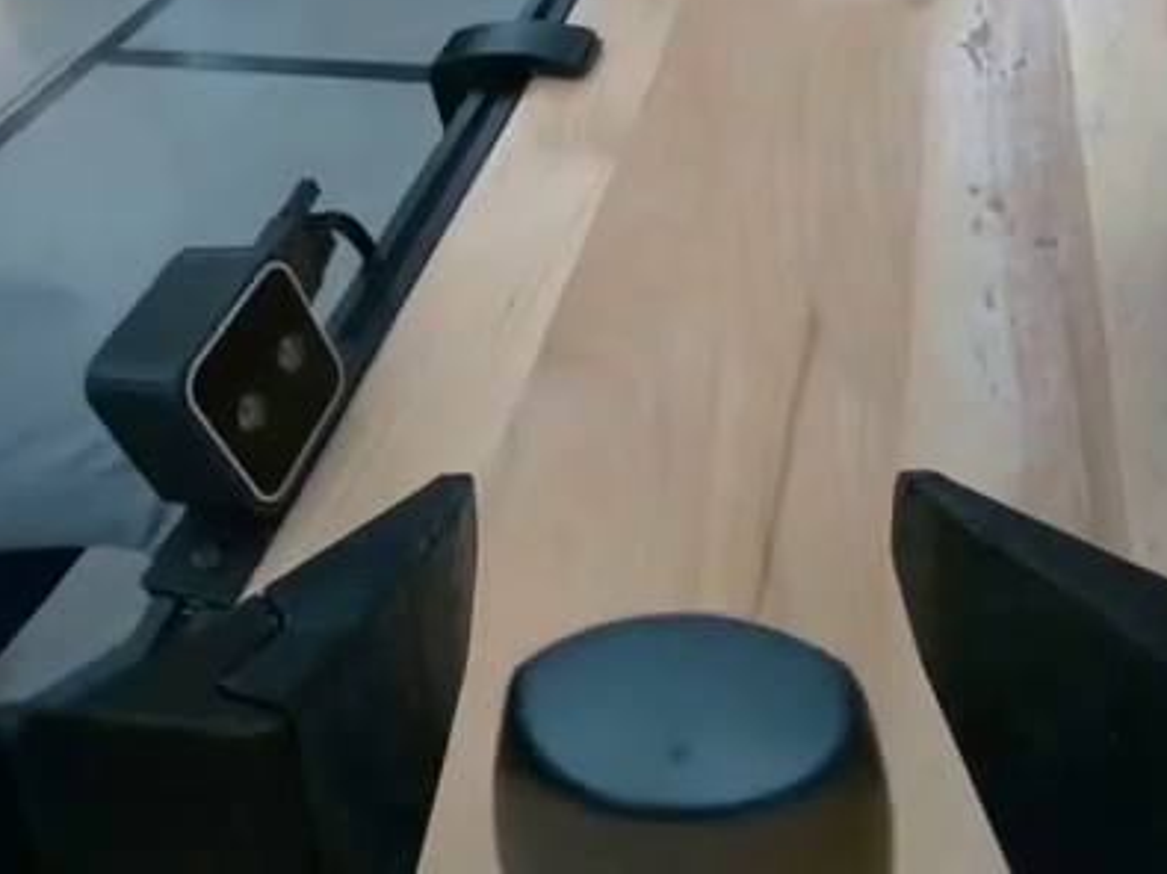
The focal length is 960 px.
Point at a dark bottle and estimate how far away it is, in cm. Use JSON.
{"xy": [686, 766], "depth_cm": 6.9}
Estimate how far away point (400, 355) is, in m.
0.258
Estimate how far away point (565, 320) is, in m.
0.260
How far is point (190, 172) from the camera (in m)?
1.828
